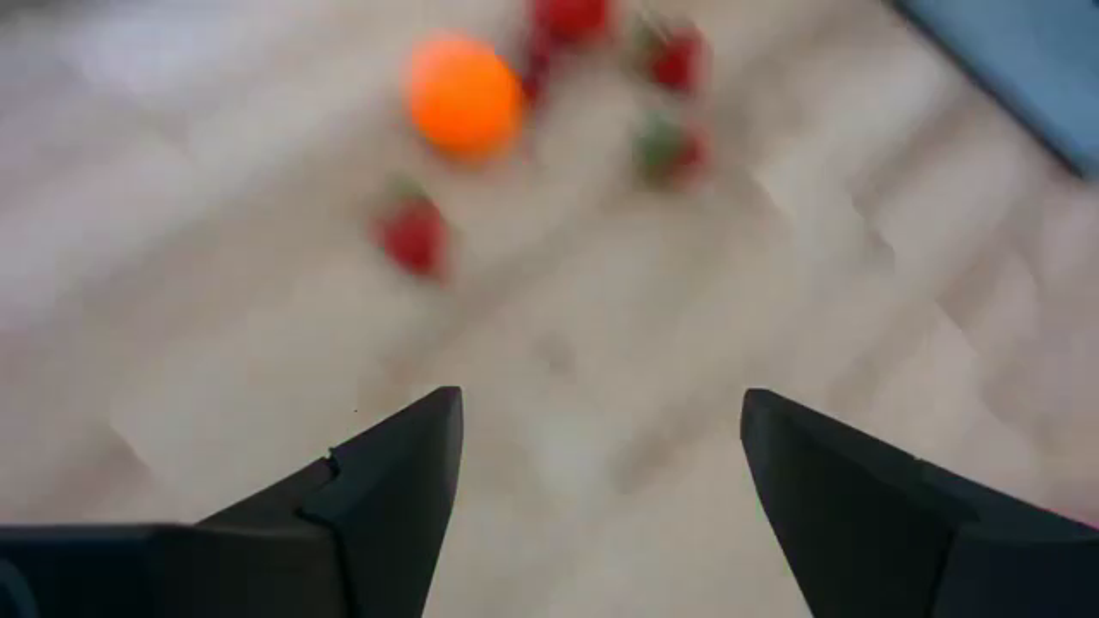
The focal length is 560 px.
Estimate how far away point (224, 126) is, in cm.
25.6
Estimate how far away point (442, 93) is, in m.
0.245
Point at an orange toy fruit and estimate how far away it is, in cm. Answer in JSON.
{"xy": [464, 91], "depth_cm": 24.6}
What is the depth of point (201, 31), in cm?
26.2
